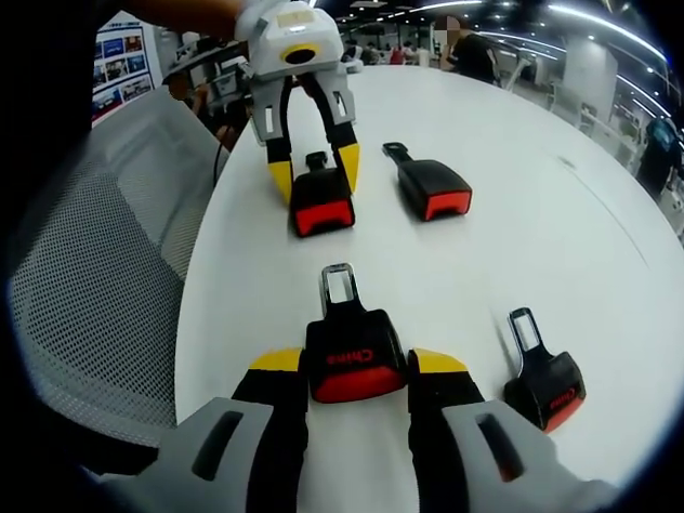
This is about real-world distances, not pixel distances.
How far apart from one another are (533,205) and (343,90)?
0.238 metres

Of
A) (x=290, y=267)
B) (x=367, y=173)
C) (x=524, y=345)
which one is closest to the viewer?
(x=524, y=345)

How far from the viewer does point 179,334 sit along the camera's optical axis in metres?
0.150

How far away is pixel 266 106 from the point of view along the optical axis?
17.1 centimetres

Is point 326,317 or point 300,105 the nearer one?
point 326,317

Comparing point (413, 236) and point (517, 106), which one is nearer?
point (413, 236)

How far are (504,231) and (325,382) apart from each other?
0.638 ft

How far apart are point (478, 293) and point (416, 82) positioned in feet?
2.936

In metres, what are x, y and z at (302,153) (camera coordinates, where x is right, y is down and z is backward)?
(-0.059, -0.151, -0.309)

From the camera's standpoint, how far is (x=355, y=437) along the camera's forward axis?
98mm

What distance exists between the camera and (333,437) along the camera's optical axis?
99 mm

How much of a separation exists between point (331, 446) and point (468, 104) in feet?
2.338

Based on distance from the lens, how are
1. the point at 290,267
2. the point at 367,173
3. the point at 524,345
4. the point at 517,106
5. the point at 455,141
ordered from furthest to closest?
the point at 517,106
the point at 455,141
the point at 367,173
the point at 290,267
the point at 524,345

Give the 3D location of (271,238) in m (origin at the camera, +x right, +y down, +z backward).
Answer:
(-0.065, -0.016, -0.204)

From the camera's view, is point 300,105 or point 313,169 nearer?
point 313,169

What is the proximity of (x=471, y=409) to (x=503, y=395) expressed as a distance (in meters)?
0.082

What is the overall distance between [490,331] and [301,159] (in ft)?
0.972

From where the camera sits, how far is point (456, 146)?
28.0 cm

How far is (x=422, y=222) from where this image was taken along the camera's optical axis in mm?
191

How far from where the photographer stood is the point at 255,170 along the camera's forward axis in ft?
0.982

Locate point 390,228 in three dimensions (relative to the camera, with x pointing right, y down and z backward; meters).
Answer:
(0.041, -0.024, -0.191)

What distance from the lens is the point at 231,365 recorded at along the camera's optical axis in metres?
0.132

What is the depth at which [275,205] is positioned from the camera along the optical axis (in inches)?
9.26
